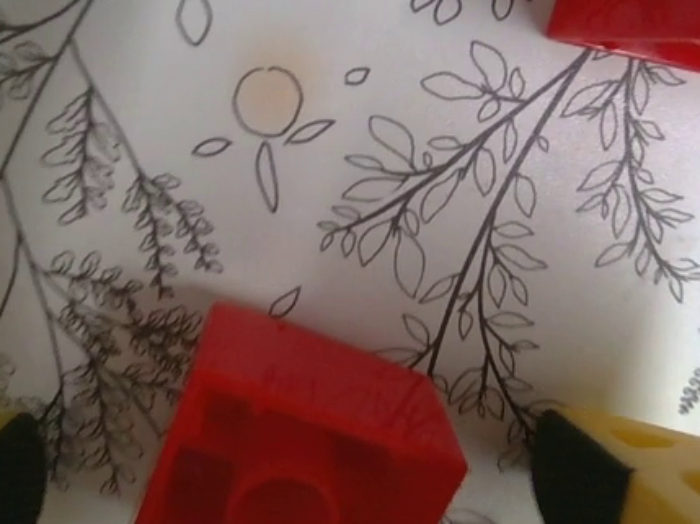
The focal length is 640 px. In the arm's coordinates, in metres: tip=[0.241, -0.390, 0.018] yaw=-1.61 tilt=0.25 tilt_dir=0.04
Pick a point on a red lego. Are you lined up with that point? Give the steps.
Red lego: pixel (310, 469)
Spot straight below the gripper: (287, 441)
Error right in the picture: about 0.003 m
Error up in the picture: about 0.011 m (measured in the arm's xy plane; from this camera angle, the point appears below the landing spot)
Picture right, in the arm's axes = (cos(yaw), sin(yaw)) = (cos(-1.61), sin(-1.61)) = (-0.039, -0.999)
Picture up, in the arm's axes = (-sin(yaw), cos(yaw)) = (0.999, -0.039)
Move = error right * picture right + error up * picture up = 0.003 * (-0.039, -0.999) + 0.011 * (0.999, -0.039) = (0.011, -0.003) m
Target = tip + move = (0.241, -0.390) + (0.011, -0.003) = (0.252, -0.393) m
Length of the move = sqrt(0.011^2 + (-0.003)^2) = 0.011 m
Lined up (within 0.02 m)? 0.011 < 0.02, so yes
